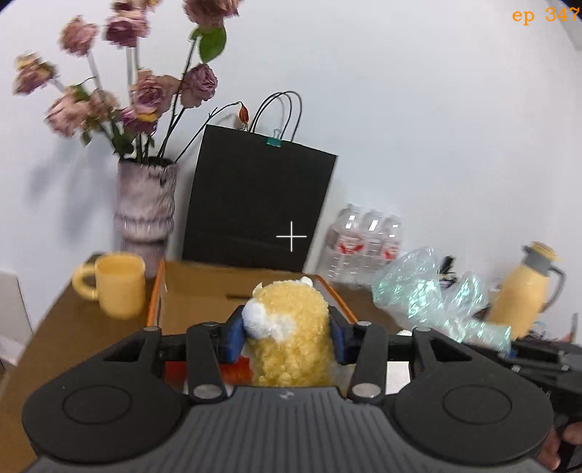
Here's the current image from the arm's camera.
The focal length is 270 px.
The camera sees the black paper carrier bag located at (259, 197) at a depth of 48 centimetres.
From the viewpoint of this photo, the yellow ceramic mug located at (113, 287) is 35 centimetres away.
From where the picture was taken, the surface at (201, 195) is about 46 centimetres away.
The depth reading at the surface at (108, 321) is 36 centimetres.
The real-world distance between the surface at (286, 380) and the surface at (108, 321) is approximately 39 centimetres.
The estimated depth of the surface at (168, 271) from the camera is 45 centimetres.
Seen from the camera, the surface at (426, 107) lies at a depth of 58 centimetres.
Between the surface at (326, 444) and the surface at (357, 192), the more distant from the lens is the surface at (357, 192).
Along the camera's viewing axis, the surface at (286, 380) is 11 centimetres out.
